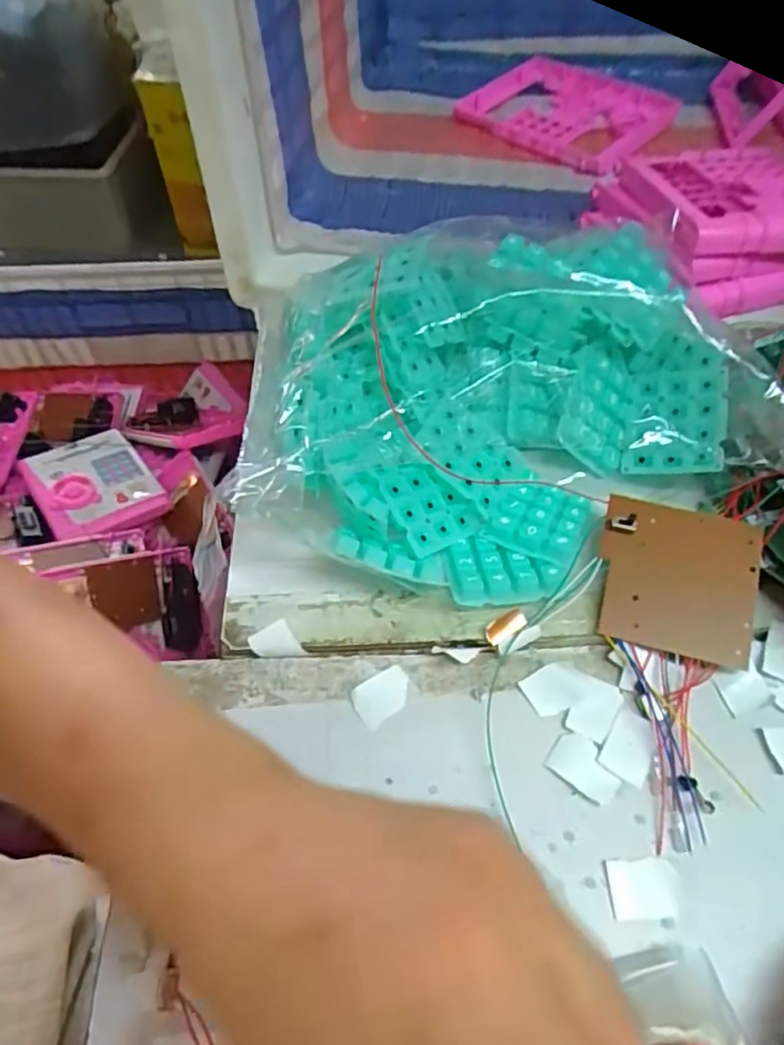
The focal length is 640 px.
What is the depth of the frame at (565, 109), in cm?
60.9
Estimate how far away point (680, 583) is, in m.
0.31
